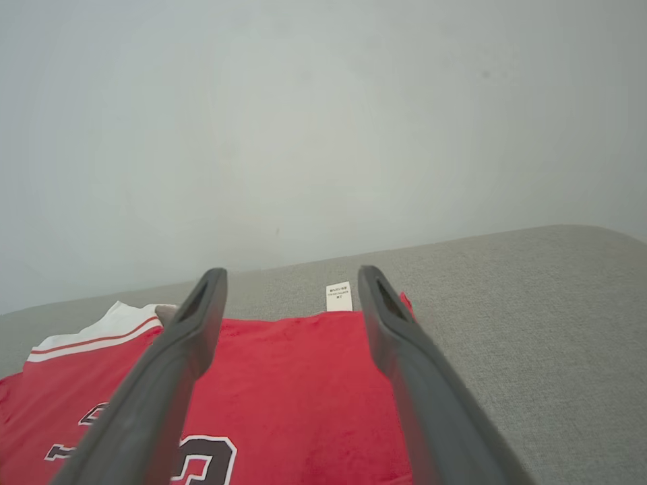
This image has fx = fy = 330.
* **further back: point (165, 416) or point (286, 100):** point (286, 100)
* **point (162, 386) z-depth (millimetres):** 65
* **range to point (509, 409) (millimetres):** 212
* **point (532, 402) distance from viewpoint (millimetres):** 215
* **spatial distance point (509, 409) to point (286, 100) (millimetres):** 517
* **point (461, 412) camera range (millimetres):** 61
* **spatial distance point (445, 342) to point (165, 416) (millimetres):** 257
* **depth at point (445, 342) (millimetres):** 276
